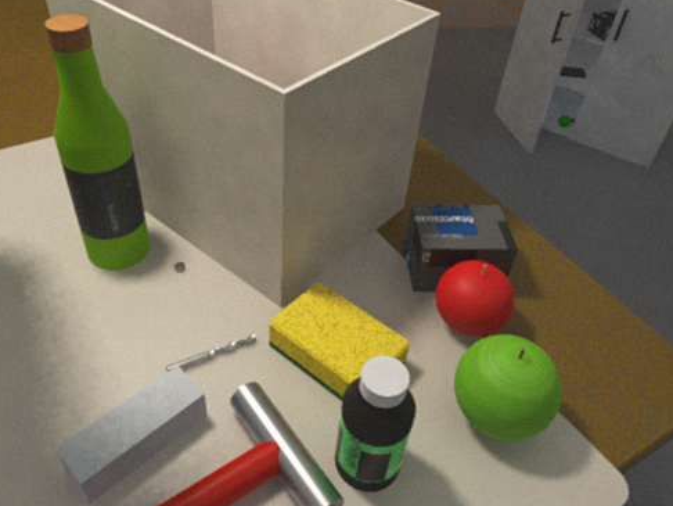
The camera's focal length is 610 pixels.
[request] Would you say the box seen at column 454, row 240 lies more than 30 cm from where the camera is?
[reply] yes
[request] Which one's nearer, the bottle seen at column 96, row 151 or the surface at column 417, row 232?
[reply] That would be the bottle seen at column 96, row 151.
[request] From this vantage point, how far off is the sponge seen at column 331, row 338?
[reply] Somewhere near 49.6 cm.
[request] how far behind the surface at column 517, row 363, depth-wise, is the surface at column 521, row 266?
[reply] Around 18.0 cm deeper.
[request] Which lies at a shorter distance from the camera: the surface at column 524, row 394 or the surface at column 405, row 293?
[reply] Looks like the surface at column 524, row 394.
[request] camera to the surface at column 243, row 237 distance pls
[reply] Its depth is about 53.8 cm.
